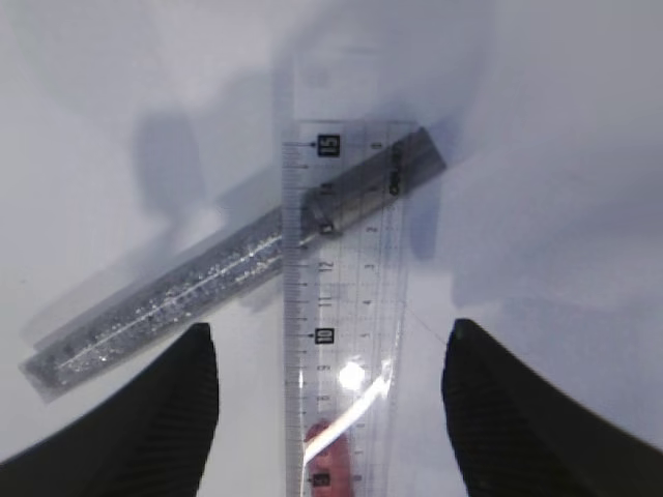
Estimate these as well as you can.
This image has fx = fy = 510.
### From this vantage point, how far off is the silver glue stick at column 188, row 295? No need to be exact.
About 14 cm

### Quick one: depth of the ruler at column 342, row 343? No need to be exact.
About 15 cm

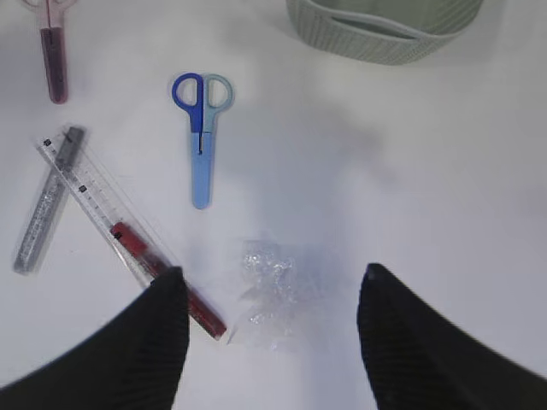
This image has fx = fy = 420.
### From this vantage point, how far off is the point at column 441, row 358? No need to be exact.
About 7 cm

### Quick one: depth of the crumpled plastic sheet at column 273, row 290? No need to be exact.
About 37 cm

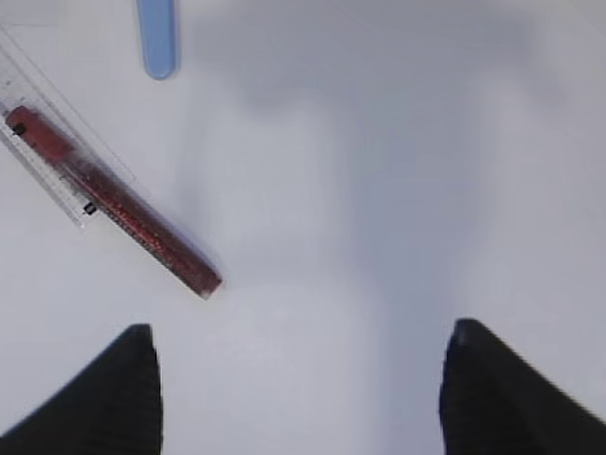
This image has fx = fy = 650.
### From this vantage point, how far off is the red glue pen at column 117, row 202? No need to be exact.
About 32 cm

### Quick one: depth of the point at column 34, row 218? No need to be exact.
About 33 cm

